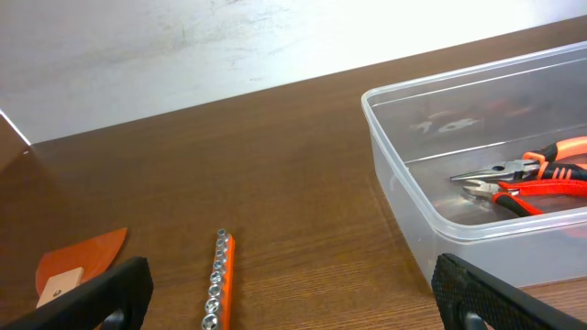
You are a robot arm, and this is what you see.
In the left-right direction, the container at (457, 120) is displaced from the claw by 17.5 centimetres right.
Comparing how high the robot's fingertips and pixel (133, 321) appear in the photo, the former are higher.
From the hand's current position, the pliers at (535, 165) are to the right.
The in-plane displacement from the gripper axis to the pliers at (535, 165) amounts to 23.8 centimetres right and 5.6 centimetres down.
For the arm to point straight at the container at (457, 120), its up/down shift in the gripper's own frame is 2.4 centimetres down.
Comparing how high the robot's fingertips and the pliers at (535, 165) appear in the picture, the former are lower.
